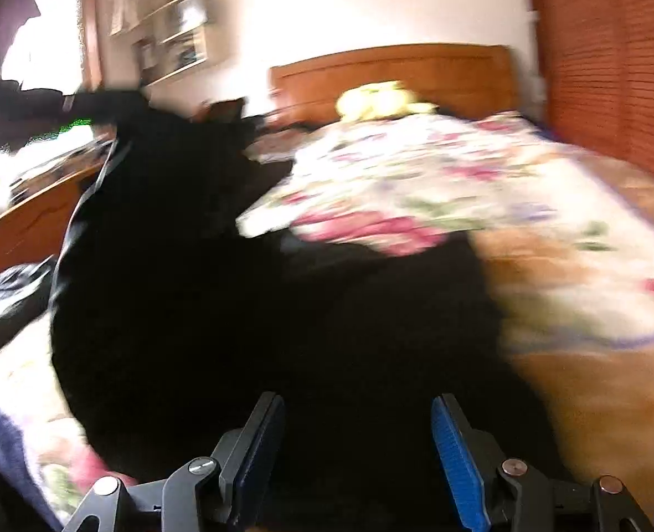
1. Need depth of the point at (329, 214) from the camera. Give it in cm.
Around 53.1 cm.
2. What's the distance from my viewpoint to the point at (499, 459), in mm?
Around 68 mm.
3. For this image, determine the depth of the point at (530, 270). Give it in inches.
Around 11.4 in.
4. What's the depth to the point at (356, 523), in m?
Around 0.109 m.
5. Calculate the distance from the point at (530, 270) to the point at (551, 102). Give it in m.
Around 1.478 m.
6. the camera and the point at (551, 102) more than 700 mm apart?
Yep.
